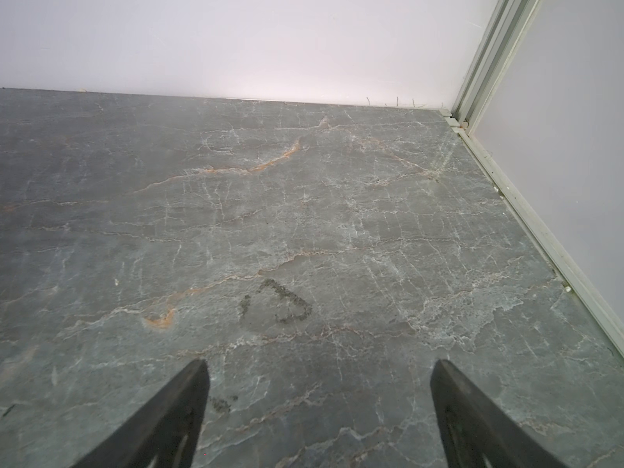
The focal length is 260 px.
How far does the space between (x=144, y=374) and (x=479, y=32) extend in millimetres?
497

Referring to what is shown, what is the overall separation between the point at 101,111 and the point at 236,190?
0.776 feet

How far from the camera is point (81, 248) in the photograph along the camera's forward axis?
208 mm

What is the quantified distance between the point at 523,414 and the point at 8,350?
0.308 metres

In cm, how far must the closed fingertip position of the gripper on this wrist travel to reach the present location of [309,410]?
7.1

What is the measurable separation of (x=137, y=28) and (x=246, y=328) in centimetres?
37.5

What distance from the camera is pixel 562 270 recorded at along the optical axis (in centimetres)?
22.9

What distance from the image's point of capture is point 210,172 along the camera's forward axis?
10.81 inches

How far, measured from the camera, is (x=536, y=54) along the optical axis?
301mm

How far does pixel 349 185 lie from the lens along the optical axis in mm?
274

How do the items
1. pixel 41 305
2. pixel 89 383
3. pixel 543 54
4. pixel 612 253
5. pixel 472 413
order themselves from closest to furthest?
pixel 472 413 → pixel 89 383 → pixel 41 305 → pixel 612 253 → pixel 543 54

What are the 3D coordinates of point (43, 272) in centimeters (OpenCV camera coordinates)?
(-19.3, 2.6, 19.3)

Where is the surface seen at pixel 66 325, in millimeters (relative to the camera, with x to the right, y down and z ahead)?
(-156, 54, 171)

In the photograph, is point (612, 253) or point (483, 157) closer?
point (612, 253)

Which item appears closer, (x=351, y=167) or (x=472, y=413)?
(x=472, y=413)

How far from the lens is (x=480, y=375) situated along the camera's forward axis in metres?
0.168

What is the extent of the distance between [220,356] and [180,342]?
0.028 metres

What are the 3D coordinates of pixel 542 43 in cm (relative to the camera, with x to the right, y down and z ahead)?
(26.8, -20.6, 29.3)

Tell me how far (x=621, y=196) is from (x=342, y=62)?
32.8 centimetres

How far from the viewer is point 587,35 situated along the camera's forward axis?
24.9cm

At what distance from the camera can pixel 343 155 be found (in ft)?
1.016

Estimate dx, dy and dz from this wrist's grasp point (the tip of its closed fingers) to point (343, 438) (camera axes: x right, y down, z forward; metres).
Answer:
(0.015, 0.055, 0.048)

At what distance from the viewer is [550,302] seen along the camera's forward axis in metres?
0.205

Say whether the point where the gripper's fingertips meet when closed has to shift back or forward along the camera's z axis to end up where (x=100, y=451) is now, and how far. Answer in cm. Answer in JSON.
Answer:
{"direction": "back", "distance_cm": 3.5}

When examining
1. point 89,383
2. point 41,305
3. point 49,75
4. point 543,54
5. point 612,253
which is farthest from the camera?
point 49,75

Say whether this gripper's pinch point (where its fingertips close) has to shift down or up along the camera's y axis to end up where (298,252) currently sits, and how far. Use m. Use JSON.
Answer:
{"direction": "up", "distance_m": 0.034}
